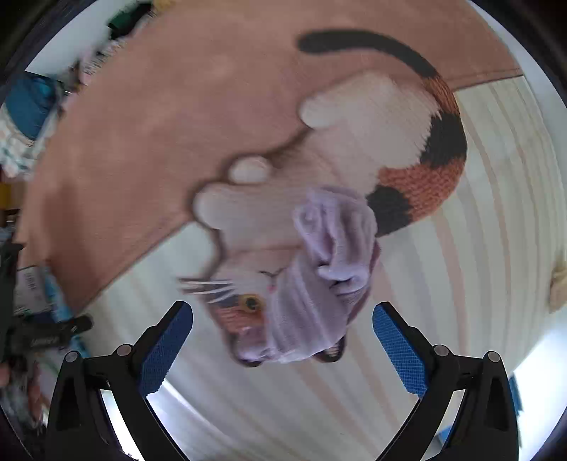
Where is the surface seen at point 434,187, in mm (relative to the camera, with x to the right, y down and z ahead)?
(109, -38, 125)

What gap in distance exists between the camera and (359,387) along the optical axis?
158 mm

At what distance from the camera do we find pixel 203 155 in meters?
0.13

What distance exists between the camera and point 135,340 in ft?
0.55

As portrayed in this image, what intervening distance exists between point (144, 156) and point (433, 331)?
27.7cm

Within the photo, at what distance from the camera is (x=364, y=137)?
12.3 centimetres

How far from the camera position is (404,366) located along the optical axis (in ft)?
0.21

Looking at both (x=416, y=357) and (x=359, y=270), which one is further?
(x=359, y=270)

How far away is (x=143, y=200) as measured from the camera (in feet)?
0.47

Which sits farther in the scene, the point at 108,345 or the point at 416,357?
the point at 108,345

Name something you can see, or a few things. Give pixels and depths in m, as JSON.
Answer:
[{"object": "crumpled lilac cloth", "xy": [319, 284], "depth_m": 0.102}, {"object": "rug", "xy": [354, 142], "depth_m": 0.125}]

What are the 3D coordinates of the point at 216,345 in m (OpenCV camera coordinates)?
(-0.053, 0.086, 0.159)

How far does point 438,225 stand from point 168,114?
0.712 ft

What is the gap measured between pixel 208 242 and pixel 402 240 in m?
0.13

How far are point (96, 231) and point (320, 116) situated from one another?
21.2 cm

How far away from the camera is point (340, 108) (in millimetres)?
121

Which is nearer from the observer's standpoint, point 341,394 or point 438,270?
point 438,270

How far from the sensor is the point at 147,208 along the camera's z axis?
143 millimetres
